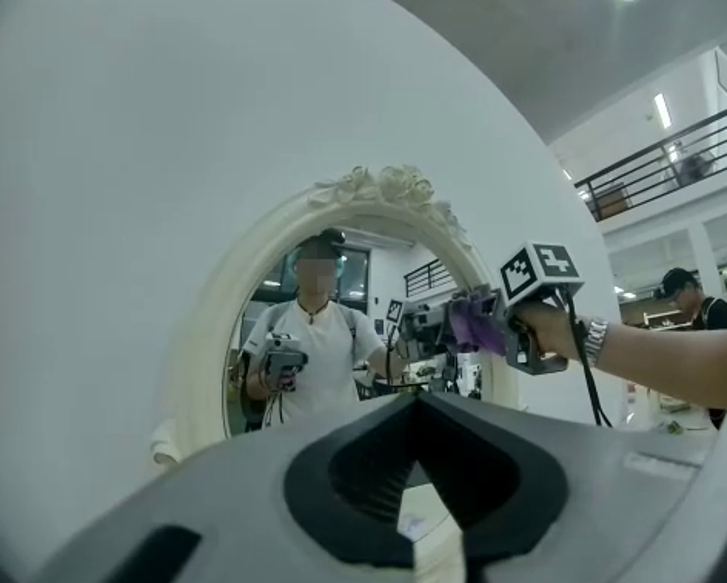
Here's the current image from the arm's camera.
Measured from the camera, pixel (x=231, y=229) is 28 cm away.
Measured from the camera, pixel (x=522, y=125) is 86 cm away.
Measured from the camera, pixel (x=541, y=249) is 23 cm away.
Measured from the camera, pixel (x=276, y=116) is 33 cm away.
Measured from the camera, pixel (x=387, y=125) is 42 cm away.
